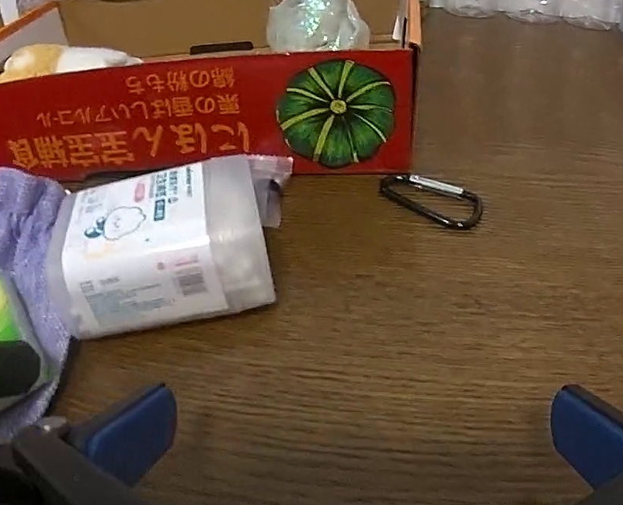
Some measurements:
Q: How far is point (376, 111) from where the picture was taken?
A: 27.8 cm.
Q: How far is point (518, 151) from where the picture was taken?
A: 31.6 cm.
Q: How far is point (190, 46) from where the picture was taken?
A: 49.5 cm.
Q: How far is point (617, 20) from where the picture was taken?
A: 51.8 cm.
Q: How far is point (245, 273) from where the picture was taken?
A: 20.5 cm.
